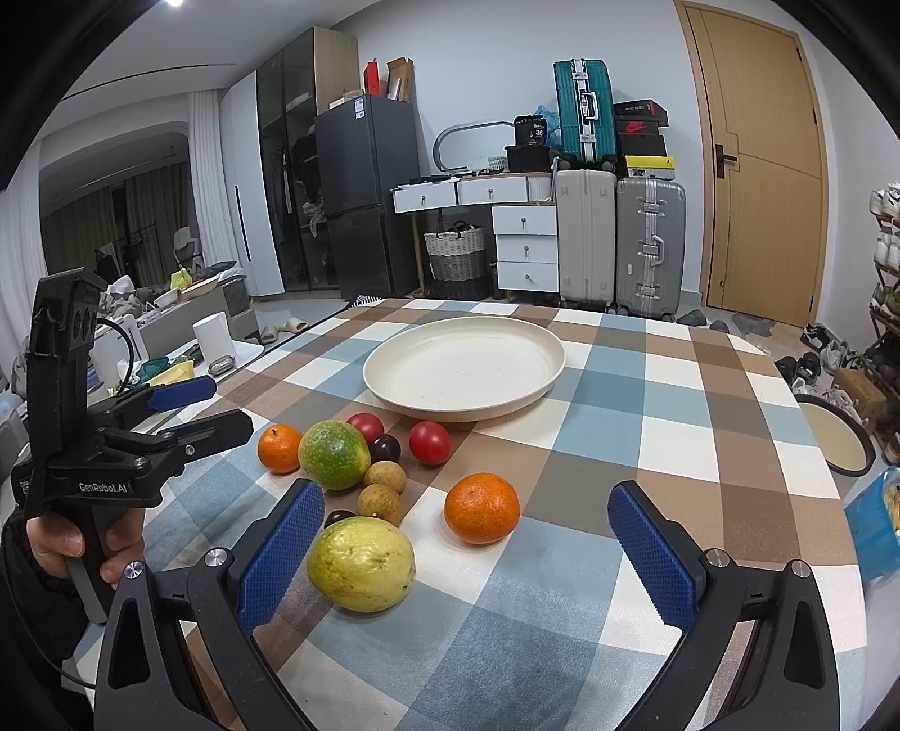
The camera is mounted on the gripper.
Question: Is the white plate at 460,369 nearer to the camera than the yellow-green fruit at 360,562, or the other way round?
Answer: yellow-green fruit

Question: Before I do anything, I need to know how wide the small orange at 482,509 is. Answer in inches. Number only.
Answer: 1.5

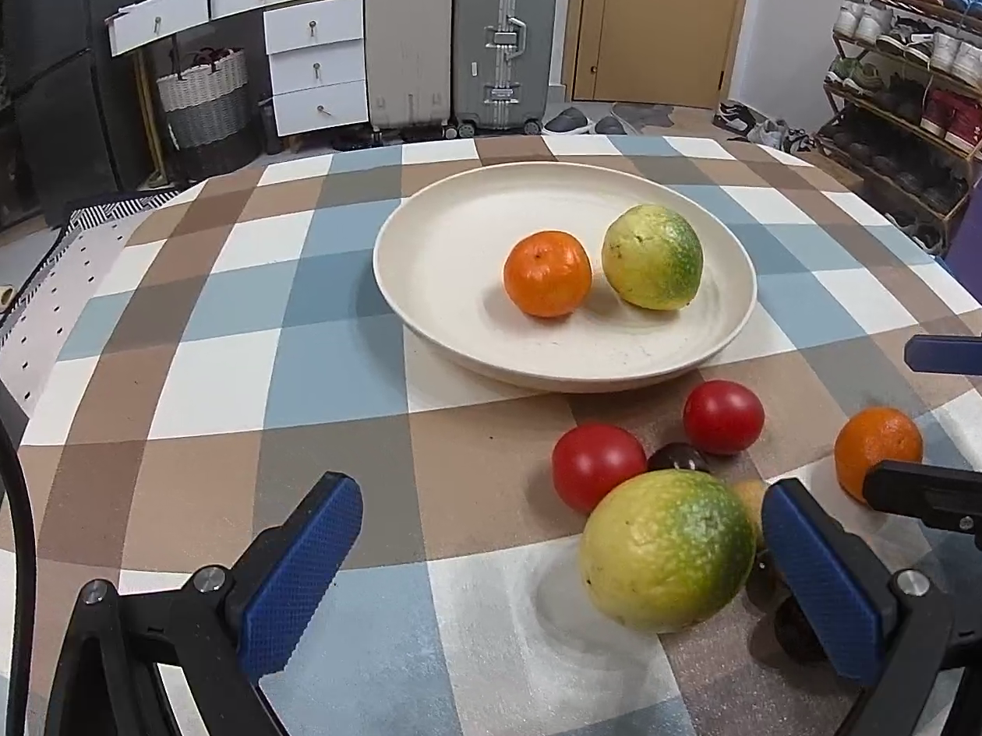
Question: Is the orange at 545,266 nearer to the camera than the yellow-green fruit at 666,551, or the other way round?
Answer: yellow-green fruit

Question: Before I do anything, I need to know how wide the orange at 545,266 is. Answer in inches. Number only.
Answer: 1.6

